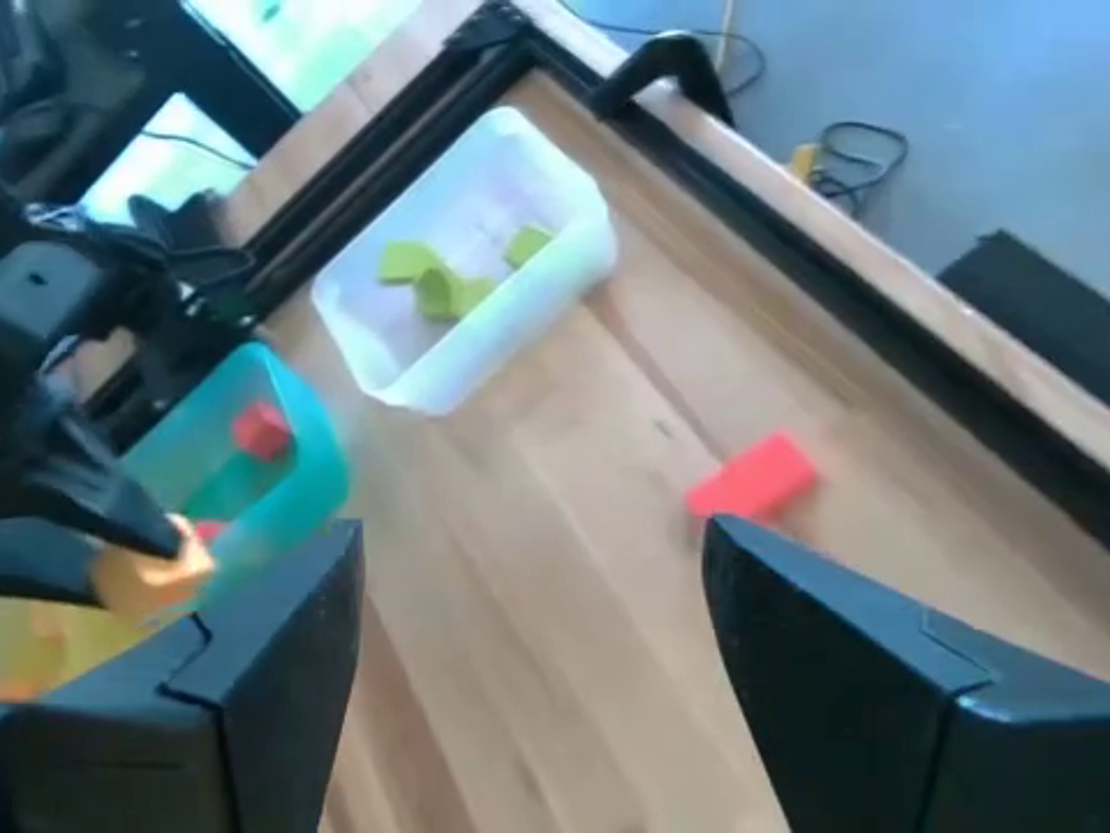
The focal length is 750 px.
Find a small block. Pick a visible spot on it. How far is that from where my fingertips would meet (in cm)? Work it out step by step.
Where the fingertips would meet: pixel (541, 546), depth: about 10.9 cm
Small block: pixel (766, 475), depth: about 37.9 cm
Forward = object depth - fingertip depth = 37.9 - 10.9 = 27.0 cm
Right of the fingertips: about 14.0 cm
Down from the fingertips: about 1.1 cm
Total distance = sqrt(forward^2 + right^2 + down^2) = sqrt(27.0^2 + 14.0^2 + 1.1^2) = 30.4 cm
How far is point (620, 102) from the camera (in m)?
0.503
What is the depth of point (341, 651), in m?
0.092
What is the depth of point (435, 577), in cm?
47.4
